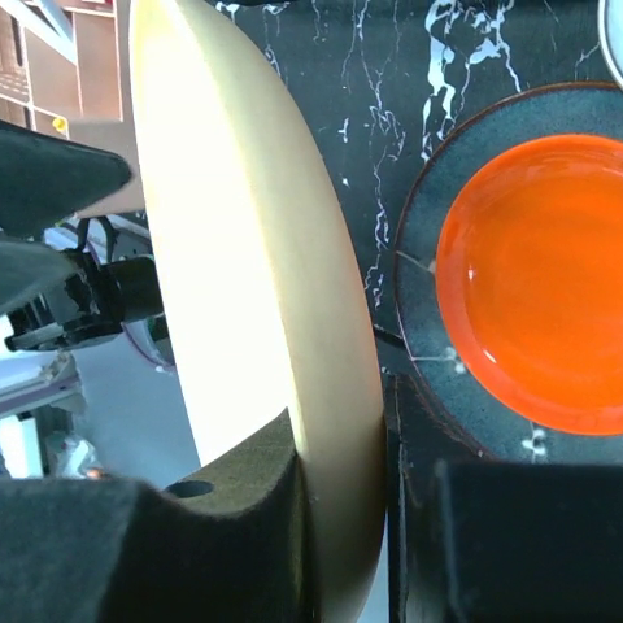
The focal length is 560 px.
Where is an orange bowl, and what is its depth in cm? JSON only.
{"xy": [584, 271], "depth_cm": 27.6}
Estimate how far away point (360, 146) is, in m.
0.380
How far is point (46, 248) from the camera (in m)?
0.193
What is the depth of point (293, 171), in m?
0.099
